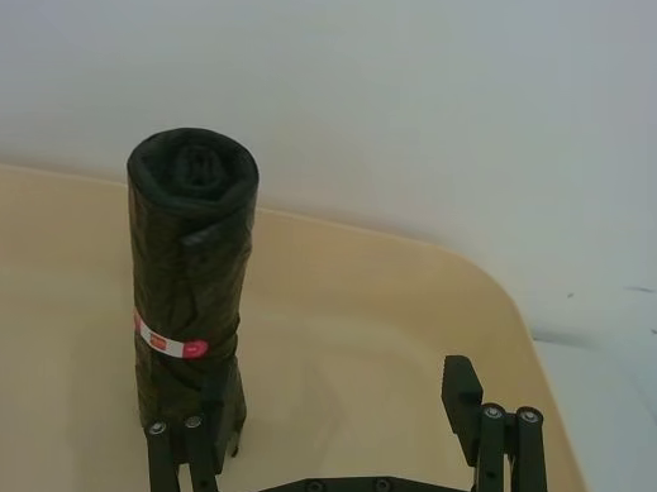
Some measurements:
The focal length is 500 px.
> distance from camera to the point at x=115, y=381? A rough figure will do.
Approx. 27 cm.
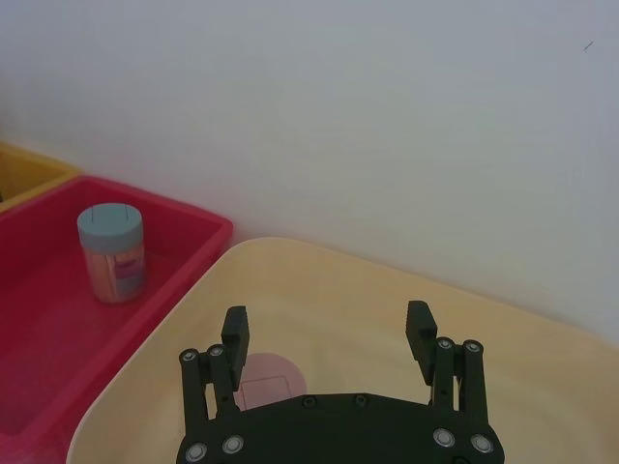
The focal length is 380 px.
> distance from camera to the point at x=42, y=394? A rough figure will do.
Approx. 27 cm.
